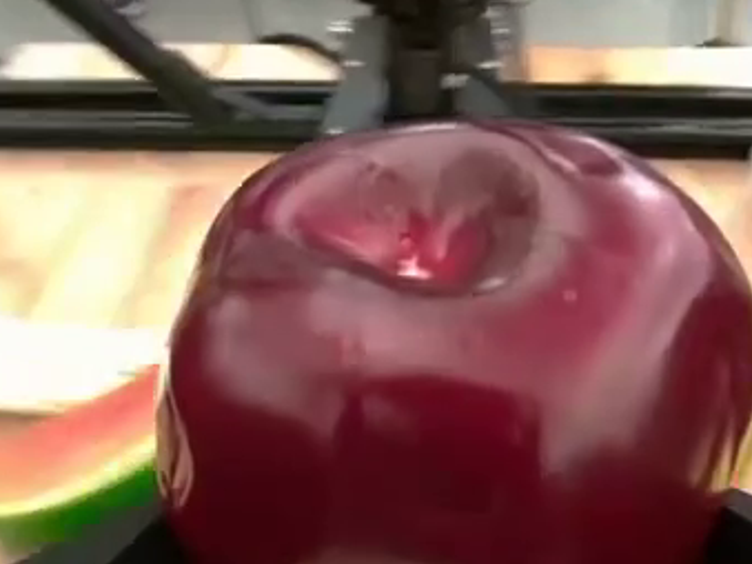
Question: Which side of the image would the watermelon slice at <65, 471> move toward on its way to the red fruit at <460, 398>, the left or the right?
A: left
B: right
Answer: B

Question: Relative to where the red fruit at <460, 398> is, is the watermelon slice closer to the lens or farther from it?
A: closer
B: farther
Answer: B

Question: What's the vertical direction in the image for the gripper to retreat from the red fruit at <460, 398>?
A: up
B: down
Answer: B

